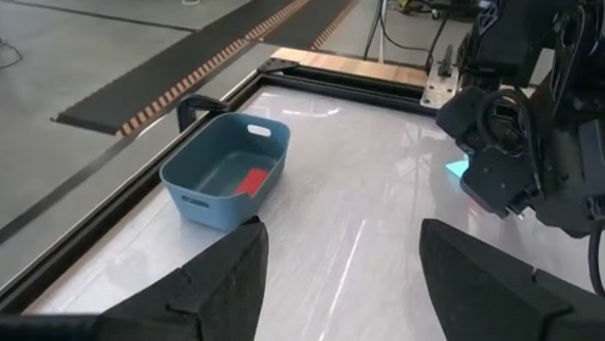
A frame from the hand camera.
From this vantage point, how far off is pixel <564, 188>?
Maybe 26.5 cm.
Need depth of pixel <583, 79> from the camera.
Close to 25.5 cm.
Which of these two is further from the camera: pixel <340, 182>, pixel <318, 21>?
It's pixel <318, 21>.
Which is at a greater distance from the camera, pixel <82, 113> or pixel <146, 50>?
That's pixel <146, 50>.
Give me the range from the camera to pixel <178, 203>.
Maybe 43.5 cm.
